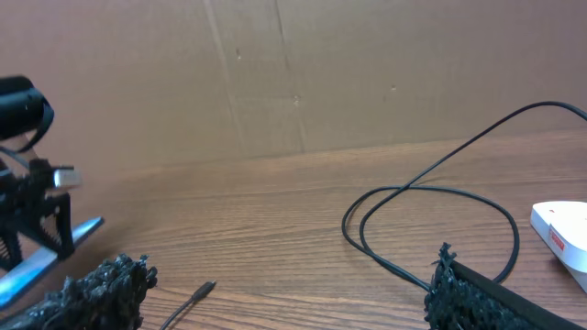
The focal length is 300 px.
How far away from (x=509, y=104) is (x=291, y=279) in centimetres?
49.0

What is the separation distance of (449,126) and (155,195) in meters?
0.603

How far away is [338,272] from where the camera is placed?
0.333 m

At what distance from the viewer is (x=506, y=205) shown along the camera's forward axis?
0.373 meters

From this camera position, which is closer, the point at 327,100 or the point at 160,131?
the point at 327,100

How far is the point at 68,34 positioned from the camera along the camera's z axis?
0.683 meters

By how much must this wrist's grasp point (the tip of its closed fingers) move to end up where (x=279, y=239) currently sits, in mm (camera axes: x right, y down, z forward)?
(-16, 69, 311)

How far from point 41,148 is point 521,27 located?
1.180m

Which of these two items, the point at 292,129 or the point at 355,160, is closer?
the point at 355,160

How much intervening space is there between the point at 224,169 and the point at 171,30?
0.312m

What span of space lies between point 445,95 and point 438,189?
20.7cm

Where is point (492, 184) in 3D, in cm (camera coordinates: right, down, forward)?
(28.5, 3.0, 41.8)

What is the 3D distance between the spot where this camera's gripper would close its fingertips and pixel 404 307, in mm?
234

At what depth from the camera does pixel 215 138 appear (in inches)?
27.64

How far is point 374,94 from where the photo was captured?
574 mm

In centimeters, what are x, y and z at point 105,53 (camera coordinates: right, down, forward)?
(-42.6, -25.4, 68.0)

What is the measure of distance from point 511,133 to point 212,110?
23.61 inches

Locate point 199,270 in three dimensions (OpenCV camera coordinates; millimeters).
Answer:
(-117, 138, 381)

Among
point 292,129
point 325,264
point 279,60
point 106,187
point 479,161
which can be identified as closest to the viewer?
point 325,264

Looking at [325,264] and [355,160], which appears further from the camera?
[355,160]

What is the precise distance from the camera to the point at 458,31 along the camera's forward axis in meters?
0.495

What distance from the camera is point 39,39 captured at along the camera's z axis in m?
0.707

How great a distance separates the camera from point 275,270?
0.356m

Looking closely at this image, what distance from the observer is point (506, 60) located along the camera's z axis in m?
0.495

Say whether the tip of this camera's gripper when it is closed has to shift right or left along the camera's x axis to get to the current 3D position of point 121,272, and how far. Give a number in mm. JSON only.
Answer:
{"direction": "left", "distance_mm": 47}

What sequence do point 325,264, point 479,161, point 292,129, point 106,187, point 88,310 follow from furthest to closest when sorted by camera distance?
point 106,187
point 292,129
point 479,161
point 325,264
point 88,310

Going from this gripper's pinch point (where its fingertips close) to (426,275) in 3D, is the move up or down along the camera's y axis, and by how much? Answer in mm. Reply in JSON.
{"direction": "down", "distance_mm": 81}
